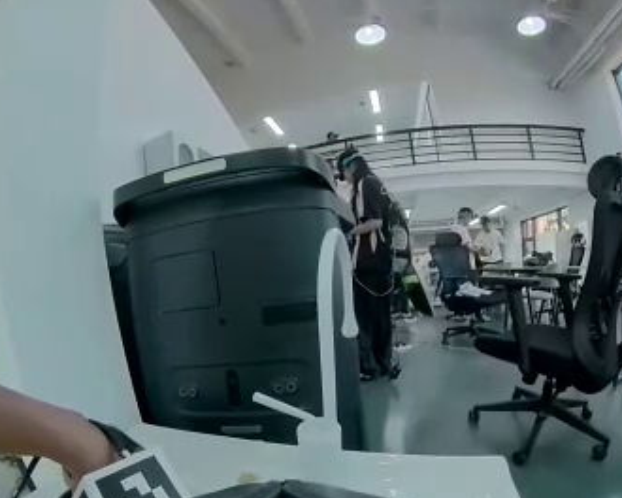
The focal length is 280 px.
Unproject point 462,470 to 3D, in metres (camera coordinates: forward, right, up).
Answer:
(0.288, 0.221, -0.284)

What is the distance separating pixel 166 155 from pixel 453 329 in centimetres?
302.0

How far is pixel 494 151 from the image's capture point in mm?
5127

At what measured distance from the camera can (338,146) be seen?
6.039m

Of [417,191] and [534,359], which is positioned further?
[417,191]

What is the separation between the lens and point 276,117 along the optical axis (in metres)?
5.882

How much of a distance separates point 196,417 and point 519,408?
141.6 centimetres

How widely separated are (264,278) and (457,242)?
9.701 ft

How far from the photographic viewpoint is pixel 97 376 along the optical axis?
44.2 cm

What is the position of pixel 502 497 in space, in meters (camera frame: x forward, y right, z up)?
(0.228, 0.252, -0.280)

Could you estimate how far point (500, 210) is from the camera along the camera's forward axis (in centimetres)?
571.3

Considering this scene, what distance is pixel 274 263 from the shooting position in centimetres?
57.2

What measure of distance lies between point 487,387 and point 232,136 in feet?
11.084

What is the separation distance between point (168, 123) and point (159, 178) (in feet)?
6.838

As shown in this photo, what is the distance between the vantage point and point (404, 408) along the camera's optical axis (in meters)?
1.452

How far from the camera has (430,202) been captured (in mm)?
5857

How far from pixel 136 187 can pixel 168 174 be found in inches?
3.02

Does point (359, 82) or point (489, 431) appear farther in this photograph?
point (359, 82)

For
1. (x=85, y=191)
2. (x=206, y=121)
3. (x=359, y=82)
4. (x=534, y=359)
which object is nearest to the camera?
(x=85, y=191)

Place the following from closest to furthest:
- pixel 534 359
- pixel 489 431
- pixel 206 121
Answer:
1. pixel 534 359
2. pixel 489 431
3. pixel 206 121

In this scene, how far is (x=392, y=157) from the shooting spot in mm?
5723

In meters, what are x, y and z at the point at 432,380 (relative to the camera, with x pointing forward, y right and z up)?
(1.804, 0.892, -0.879)

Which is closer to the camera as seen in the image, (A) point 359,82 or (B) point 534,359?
(B) point 534,359
